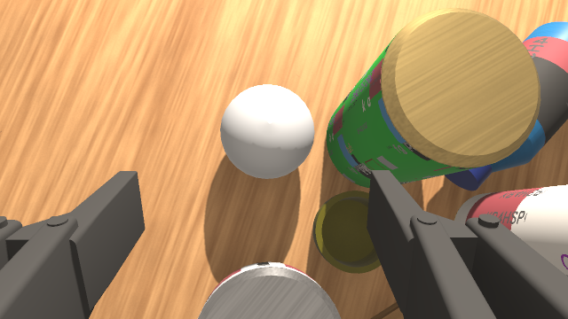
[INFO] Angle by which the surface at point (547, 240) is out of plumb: 0°
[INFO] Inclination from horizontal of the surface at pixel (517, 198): 90°
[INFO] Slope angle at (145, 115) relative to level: 0°
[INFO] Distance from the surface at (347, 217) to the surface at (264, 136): 87 millimeters
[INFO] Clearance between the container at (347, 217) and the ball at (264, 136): 28 millimeters
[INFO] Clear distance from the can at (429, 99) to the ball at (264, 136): 12 millimeters
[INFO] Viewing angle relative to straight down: 10°
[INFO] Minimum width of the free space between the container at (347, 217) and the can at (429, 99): 6 millimeters
